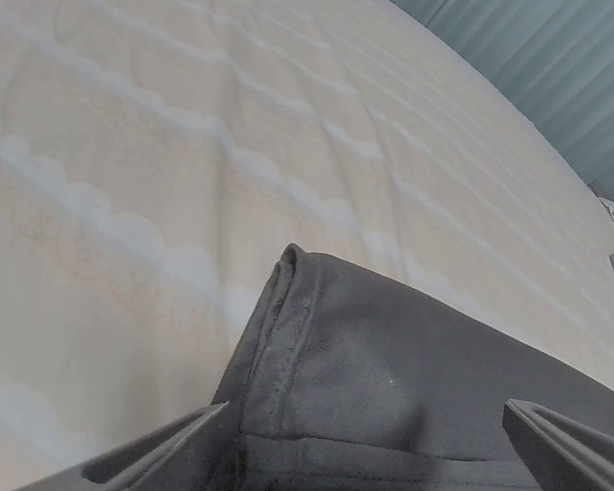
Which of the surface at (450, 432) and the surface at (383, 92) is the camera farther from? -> the surface at (383, 92)
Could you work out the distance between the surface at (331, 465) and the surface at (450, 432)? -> about 2.5 in
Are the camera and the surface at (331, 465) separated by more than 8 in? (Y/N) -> N
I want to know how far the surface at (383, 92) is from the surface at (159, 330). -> about 12.5 in
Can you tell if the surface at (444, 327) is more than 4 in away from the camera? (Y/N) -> Y
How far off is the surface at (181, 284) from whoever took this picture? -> about 4.5 in
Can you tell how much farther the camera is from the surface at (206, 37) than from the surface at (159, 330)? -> about 4.6 in
